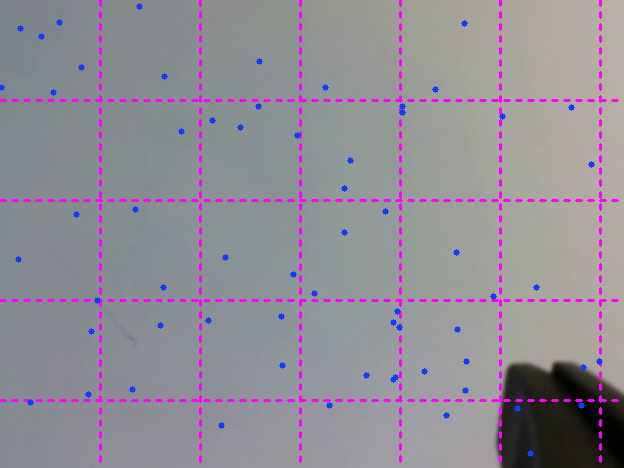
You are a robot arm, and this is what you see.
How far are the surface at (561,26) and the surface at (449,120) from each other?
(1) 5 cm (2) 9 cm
(2)

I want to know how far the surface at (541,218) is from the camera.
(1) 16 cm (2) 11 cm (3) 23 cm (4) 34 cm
(4)

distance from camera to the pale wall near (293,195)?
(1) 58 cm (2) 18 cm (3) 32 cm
(3)

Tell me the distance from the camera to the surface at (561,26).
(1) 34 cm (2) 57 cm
(1)

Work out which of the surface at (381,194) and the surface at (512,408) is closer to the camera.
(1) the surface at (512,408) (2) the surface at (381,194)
(1)

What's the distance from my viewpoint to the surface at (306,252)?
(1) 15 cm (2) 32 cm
(2)

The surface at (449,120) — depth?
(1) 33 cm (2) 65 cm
(1)

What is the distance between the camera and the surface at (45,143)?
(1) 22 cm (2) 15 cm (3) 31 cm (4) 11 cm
(3)

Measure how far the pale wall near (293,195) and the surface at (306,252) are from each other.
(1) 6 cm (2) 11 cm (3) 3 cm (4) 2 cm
(3)

